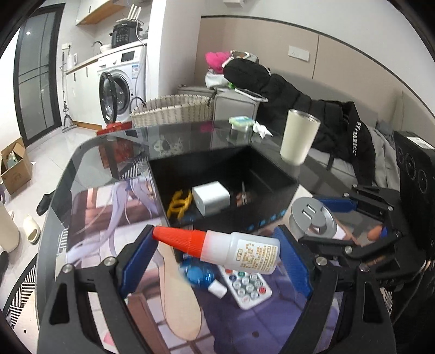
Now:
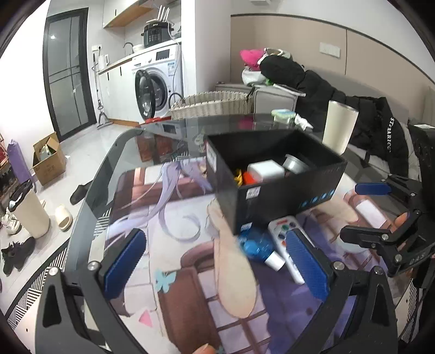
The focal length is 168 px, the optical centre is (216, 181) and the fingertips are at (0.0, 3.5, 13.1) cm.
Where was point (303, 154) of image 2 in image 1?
[255, 172]
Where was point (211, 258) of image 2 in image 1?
[157, 285]
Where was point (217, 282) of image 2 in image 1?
[164, 307]
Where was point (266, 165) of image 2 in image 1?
[210, 188]
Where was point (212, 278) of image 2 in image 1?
[160, 304]
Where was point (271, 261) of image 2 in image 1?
[214, 289]
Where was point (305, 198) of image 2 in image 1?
[251, 223]
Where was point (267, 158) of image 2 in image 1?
[213, 180]
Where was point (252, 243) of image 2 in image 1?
[195, 271]
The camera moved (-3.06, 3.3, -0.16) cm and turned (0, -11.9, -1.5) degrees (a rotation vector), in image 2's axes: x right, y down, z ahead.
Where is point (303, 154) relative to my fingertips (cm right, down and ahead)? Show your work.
In image 1: (255, 172)
Lens distortion: too large to triangulate
Estimated depth ~ 26.6 cm
Right of the camera ~ 15.5 cm
Down from the camera ~ -4.7 cm
From the fingertips = (right, down, depth) - fingertips = (15.5, -4.7, 26.6) - (0.0, 3.5, 13.1) = (15.5, -8.2, 13.5) cm
Between the fingers? no
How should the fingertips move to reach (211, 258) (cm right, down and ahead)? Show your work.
In image 1: (157, 285)
Lens distortion: too large to triangulate
Estimated depth ~ 16.3 cm
Right of the camera ~ -0.5 cm
Down from the camera ~ 8.2 cm
From the fingertips = (right, down, depth) - fingertips = (-0.5, 8.2, 16.3) - (0.0, 3.5, 13.1) = (-0.5, 4.7, 3.2) cm
Between the fingers? no
